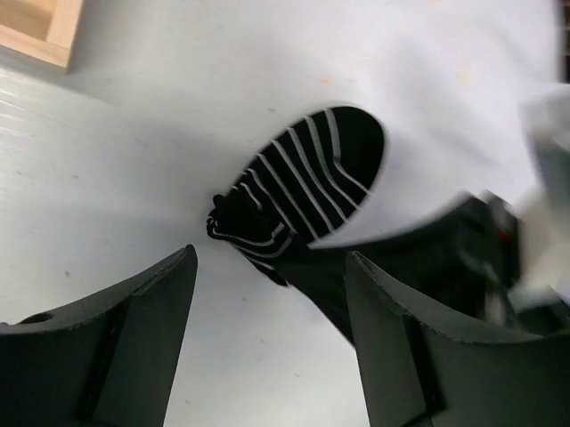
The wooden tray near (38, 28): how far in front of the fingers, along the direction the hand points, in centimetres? 6.7 cm
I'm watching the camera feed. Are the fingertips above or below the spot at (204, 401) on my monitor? above
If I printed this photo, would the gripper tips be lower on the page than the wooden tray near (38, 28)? yes
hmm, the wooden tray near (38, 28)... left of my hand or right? left
